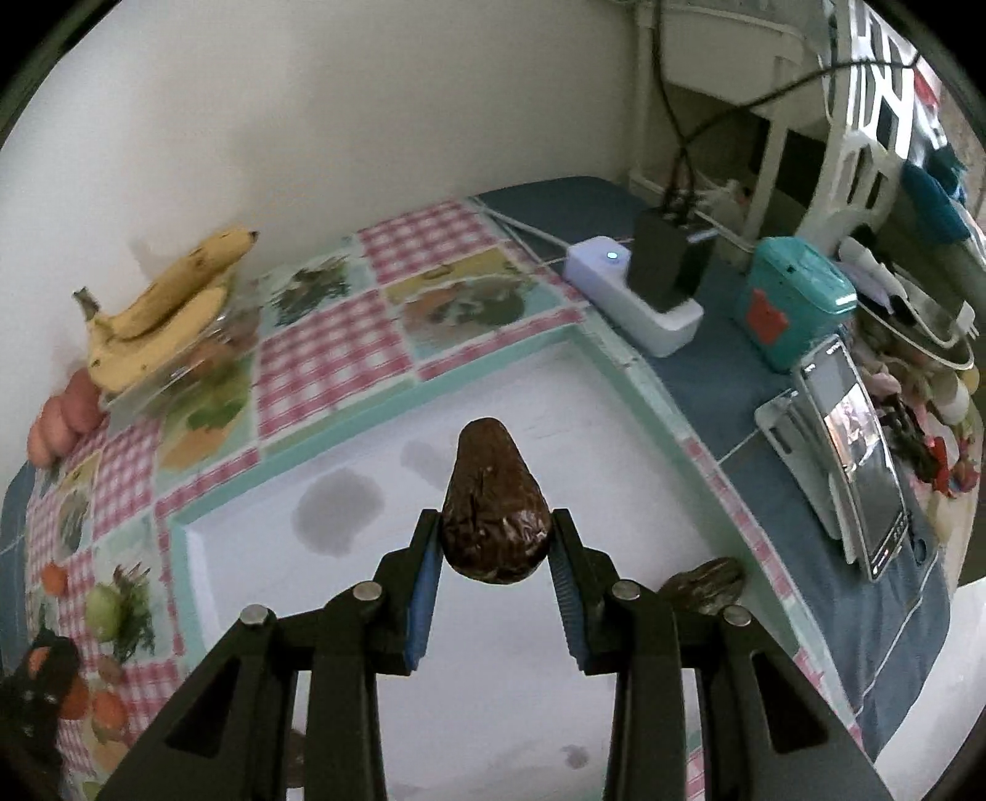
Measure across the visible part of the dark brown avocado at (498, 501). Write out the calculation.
Actual span ≈ 3.2 cm
Endpoints: (445, 493), (549, 510)
Span in pixels = √((549 - 445)² + (510 - 493)²) = 105 px
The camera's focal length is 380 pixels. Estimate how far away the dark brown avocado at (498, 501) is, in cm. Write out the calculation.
Depth = focal length · actual span / span in pixels = 380 · 3.2 / 105 = 11.6 cm
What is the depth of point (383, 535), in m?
0.195
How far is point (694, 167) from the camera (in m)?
0.391
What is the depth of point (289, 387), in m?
0.252
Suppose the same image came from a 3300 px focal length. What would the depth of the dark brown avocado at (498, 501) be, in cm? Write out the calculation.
Depth = focal length · actual span / span in pixels = 3300 · 3.2 / 105 = 100.6 cm
